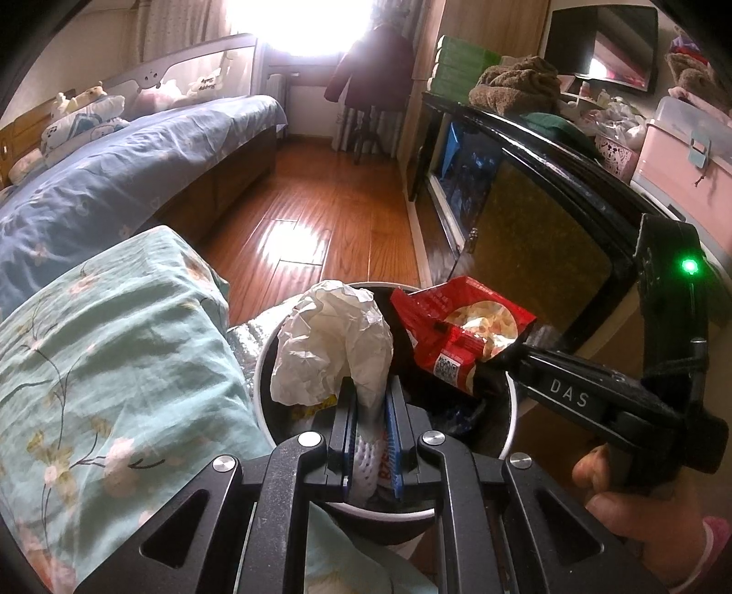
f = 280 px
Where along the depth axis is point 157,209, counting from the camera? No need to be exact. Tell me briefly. The camera is 571 millimeters from point 157,209.
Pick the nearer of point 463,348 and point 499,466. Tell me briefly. Point 499,466 is in front.
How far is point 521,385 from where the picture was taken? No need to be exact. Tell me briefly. Its depth is about 119 millimeters.
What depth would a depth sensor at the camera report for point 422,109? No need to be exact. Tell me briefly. Looks like 1167 millimeters.
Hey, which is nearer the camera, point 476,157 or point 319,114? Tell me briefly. The nearer one is point 476,157.
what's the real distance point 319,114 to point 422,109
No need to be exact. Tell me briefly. Close to 1163 millimeters.
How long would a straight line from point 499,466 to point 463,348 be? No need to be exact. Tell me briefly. Best guess: 76 millimeters.
